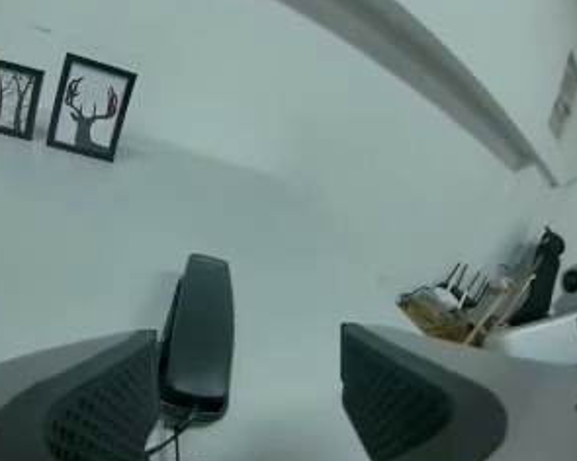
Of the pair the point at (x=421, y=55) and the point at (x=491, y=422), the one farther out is the point at (x=421, y=55).
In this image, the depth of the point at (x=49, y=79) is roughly 59 cm.
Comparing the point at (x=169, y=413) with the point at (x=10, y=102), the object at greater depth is the point at (x=10, y=102).
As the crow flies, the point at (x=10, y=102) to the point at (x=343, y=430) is 75 cm.
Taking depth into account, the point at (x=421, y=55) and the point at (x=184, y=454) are 136 cm apart.
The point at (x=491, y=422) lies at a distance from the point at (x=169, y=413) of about 20 cm.
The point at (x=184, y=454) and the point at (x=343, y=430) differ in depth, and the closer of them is the point at (x=184, y=454).
